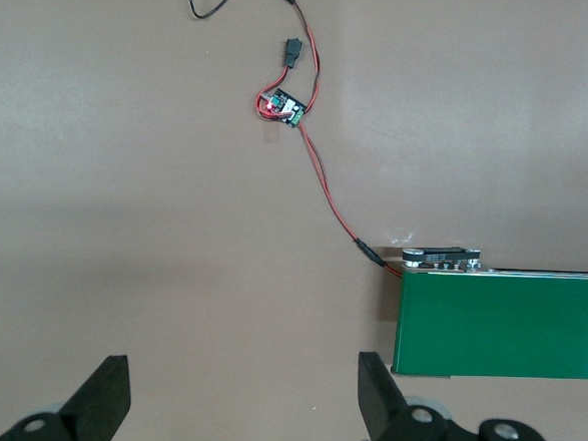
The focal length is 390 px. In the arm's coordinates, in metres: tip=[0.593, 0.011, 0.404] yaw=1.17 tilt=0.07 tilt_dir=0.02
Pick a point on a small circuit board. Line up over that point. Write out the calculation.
Small circuit board: pixel (281, 105)
Spot straight below the gripper: (255, 215)
Offset right in the image ≈ 0.041 m
Offset up in the image ≈ 0.155 m
Image right, in the arm's axes = (cos(yaw), sin(yaw)) = (cos(1.17), sin(1.17)) = (0.390, 0.921)
Image up, in the arm's axes = (-sin(yaw), cos(yaw)) = (-0.921, 0.390)
Move = offset right × image right + offset up × image up = 0.041 × (0.390, 0.921) + 0.155 × (-0.921, 0.390) = (-0.127, 0.098) m
Target = tip + move = (0.593, 0.011) + (-0.127, 0.098) = (0.466, 0.109) m
Length of the move = √((-0.127)² + 0.098²) = 0.160 m
Lined up before moving (within 0.02 m)? 0.160 ≥ 0.02, so no
